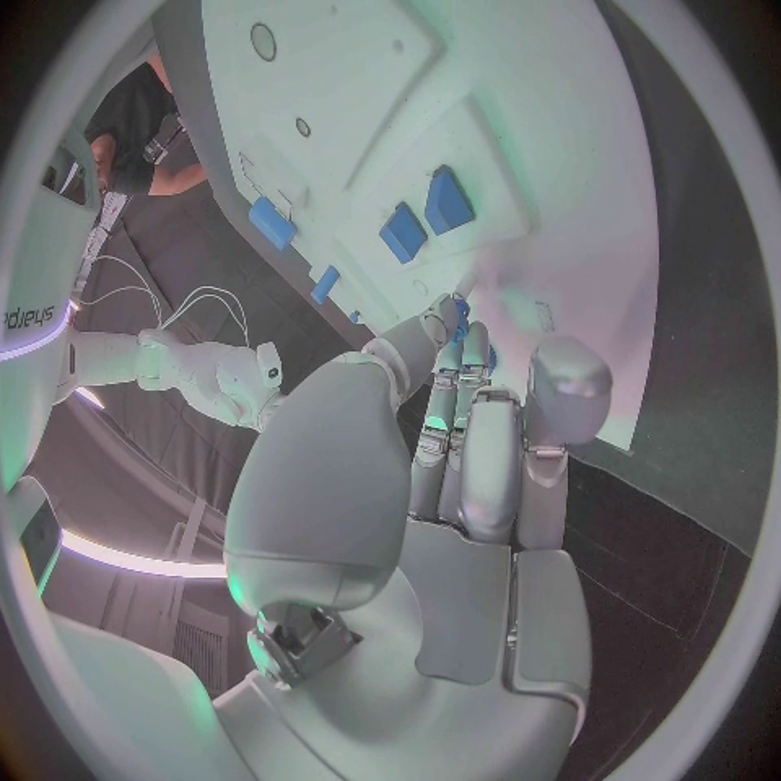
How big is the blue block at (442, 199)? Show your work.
Actual size ≈ 2.0 cm
Opposite edges: (432, 180), (456, 226)
Size in the image = √((456 − 432)² + (226 − 180)²) = 52 px
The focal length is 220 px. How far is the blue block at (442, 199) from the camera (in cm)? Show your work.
Depth = focal length × actual size ÷ size in the image = 220 × 2.0 ÷ 52 = 8.5 cm
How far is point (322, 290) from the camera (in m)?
0.235
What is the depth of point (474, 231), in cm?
9.2
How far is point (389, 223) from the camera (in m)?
0.105
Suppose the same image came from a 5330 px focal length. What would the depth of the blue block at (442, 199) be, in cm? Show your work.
Depth = focal length × actual size ÷ size in the image = 5330 × 2.0 ÷ 52 = 205.0 cm
